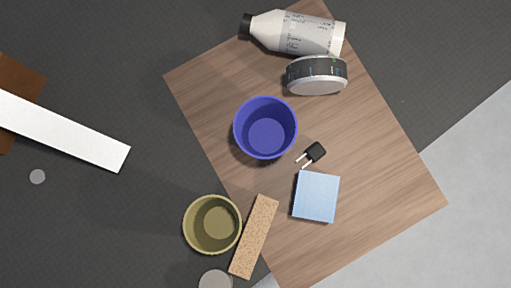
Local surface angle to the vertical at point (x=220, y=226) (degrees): 90°
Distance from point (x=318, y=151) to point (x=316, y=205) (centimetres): 7.9 centimetres
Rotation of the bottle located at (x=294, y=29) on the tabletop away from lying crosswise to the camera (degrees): 12°
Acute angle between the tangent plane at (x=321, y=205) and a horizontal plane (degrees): 0°
